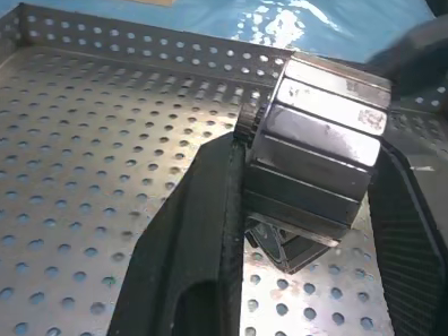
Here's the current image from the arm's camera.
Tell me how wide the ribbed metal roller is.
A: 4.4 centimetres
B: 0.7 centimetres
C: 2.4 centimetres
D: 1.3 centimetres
C: 2.4 centimetres
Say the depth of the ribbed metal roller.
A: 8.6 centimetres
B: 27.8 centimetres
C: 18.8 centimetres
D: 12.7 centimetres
A: 8.6 centimetres
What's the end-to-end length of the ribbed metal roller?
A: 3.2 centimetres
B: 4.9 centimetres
B: 4.9 centimetres
